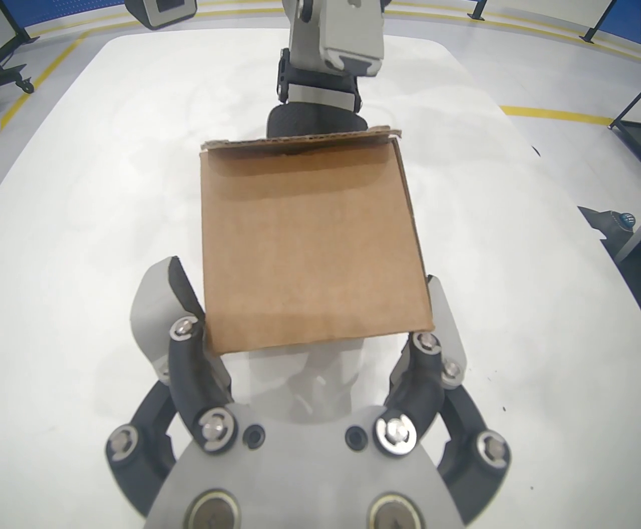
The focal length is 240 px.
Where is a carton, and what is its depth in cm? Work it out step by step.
Location: (311, 251)
Edge pixels: (202, 249), (416, 225)
Apparent span = sqrt((416 - 202)^2 + (249 - 225)^2) = 215 px
Physical span: about 8.6 cm
Distance = focal length * physical span / apparent span = 240 * 8.6 / 215 = 9.6 cm
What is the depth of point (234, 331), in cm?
8.4
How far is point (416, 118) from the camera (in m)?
0.28
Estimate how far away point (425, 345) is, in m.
0.09
